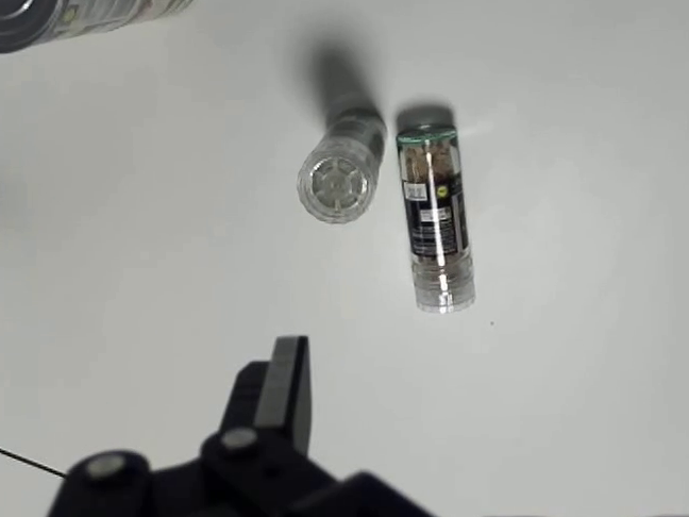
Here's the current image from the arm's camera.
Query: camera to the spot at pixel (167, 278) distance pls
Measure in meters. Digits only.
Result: 0.600
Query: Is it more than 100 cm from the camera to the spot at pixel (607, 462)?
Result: Nope.
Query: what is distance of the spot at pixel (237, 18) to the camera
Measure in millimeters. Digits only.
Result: 517
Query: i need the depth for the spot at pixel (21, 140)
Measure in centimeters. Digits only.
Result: 57.2
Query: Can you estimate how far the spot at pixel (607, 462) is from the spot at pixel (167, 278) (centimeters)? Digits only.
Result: 40.4
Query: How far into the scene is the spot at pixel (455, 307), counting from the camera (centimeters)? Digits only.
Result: 53.6
